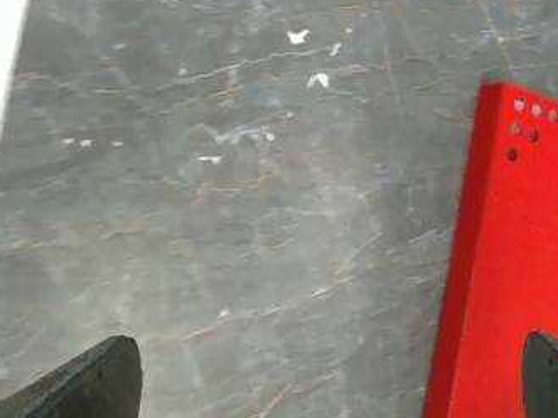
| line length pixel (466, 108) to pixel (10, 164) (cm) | 25.0 |
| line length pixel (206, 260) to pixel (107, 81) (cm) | 9.3 |
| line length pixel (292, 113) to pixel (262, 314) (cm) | 10.2 |
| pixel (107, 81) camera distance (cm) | 32.8 |
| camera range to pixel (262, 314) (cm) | 36.9 |
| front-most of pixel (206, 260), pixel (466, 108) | pixel (206, 260) |
